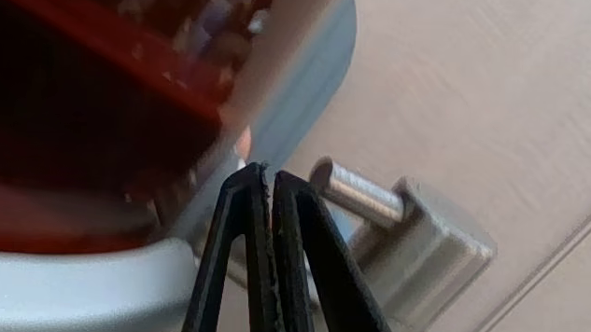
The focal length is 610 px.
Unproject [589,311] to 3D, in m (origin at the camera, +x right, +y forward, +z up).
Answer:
(0.428, 0.952, -0.216)

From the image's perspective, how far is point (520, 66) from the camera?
34.48 inches

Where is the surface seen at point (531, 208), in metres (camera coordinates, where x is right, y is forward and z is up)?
(0.330, 0.920, -0.062)

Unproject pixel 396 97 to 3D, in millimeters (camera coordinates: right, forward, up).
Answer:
(137, 898, 95)

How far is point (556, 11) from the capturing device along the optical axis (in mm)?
858

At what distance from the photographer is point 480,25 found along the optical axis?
0.867 m

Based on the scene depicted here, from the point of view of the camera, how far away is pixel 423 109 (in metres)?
0.898

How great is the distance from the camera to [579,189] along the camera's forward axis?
90.9 cm

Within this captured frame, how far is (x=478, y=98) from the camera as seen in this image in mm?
889

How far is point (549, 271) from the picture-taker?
0.943m

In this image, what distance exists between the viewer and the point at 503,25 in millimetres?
865

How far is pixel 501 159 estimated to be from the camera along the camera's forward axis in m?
0.907
